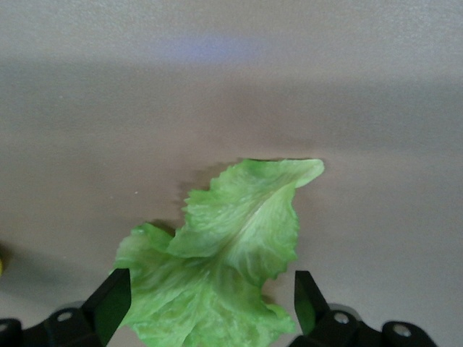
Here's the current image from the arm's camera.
the green lettuce leaf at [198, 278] distance (gripper tips): 0.01 m
